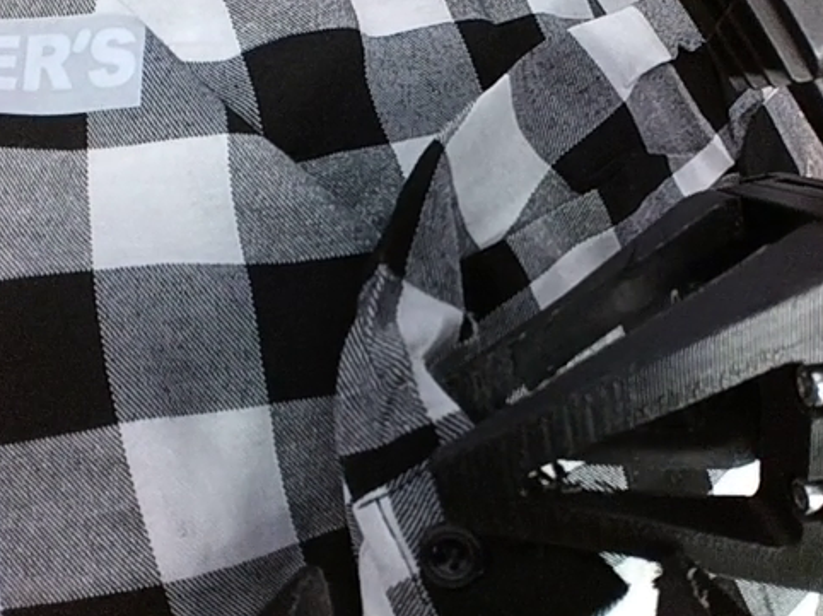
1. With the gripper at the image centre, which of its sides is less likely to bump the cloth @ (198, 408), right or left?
right
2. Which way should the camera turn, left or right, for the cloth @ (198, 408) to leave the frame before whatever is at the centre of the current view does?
right
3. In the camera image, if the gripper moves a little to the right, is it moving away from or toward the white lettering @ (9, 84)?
away from
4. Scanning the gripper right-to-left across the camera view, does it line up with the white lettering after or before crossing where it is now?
after
